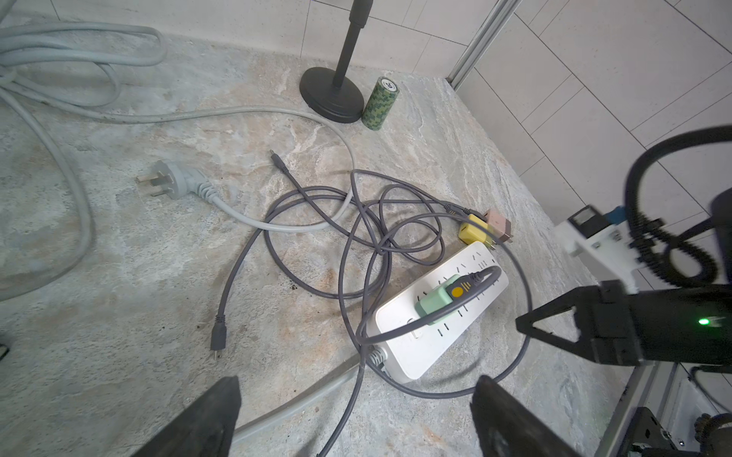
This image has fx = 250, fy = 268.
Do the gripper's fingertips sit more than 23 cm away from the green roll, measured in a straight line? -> yes
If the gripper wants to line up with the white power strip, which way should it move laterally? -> right
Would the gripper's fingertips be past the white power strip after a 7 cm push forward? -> no
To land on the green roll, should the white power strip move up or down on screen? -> up
